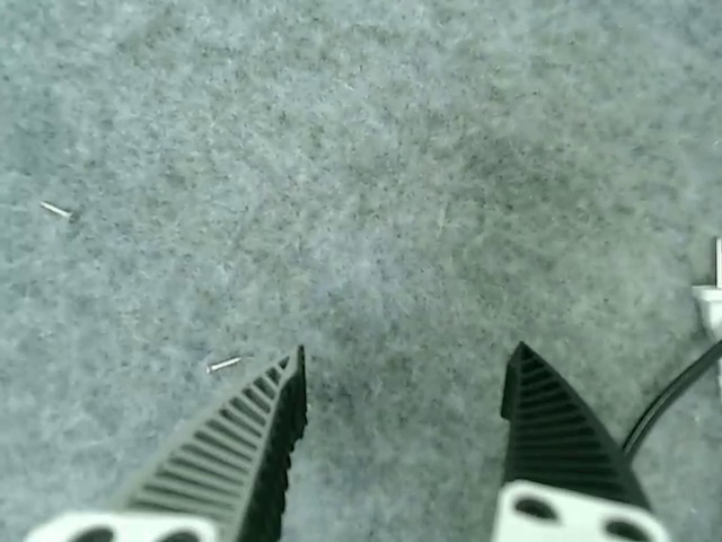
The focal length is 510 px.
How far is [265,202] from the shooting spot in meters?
0.128

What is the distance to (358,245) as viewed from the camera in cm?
13.1

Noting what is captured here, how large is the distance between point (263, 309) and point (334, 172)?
39 mm

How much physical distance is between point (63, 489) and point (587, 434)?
11.5cm

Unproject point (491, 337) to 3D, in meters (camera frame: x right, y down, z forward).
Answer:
(0.037, 0.019, 0.136)

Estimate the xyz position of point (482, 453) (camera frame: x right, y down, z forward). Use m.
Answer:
(0.035, 0.049, 0.135)

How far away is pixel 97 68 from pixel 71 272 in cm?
5.0

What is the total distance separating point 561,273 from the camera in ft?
0.458

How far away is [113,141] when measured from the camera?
0.124m

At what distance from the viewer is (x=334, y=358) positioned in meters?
0.129

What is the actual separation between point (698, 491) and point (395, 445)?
9.1 centimetres

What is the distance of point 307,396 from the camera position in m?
0.128

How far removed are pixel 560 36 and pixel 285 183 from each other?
0.086 m

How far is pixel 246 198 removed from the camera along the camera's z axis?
0.417 ft

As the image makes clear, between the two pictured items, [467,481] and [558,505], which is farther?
[467,481]

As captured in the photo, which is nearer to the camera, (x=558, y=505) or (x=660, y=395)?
(x=558, y=505)

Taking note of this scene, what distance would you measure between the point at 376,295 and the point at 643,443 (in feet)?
0.284

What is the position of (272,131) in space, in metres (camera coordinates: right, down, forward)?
(-0.019, -0.034, 0.129)

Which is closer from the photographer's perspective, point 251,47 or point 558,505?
point 558,505

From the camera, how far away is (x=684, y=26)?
0.150 metres

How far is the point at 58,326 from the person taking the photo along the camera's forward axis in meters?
0.120
